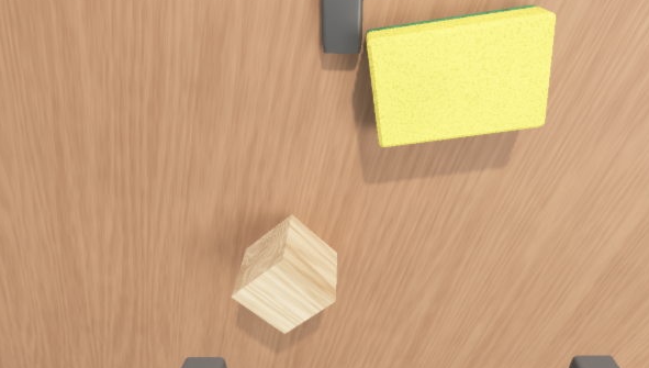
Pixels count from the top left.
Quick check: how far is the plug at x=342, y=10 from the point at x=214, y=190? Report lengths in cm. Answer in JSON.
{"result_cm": 14.3}
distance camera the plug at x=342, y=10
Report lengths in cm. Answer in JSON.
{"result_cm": 22.0}
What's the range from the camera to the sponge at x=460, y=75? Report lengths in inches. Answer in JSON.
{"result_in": 8.4}
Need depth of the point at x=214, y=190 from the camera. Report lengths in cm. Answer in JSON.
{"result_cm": 29.0}
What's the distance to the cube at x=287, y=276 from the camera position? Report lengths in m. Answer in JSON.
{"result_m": 0.263}
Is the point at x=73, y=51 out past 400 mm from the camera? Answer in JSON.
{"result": false}
